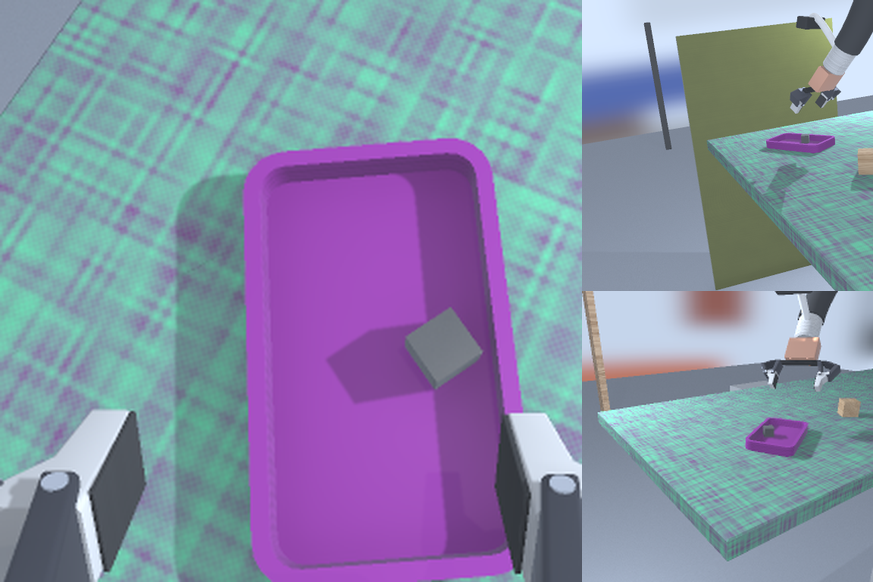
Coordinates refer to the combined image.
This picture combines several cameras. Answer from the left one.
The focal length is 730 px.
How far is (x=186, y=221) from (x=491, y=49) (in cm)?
13.8

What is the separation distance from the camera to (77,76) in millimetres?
307

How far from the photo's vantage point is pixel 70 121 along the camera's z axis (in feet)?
0.989

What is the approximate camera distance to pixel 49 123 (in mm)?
302

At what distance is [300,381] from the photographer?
0.257 metres

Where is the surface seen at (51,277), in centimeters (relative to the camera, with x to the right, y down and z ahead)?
(-8.8, -0.5, 28.5)

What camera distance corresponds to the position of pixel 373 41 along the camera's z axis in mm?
292

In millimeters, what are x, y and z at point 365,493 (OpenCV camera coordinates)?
(25, 67, 244)

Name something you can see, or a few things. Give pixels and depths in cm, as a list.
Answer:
- tray [353,371]: 25.5 cm
- block [442,348]: 23.5 cm

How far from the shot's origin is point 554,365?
0.815ft

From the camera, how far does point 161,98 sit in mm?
298

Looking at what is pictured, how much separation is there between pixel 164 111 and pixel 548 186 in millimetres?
153

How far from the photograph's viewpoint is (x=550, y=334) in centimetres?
25.1

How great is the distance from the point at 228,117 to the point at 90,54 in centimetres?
6.6
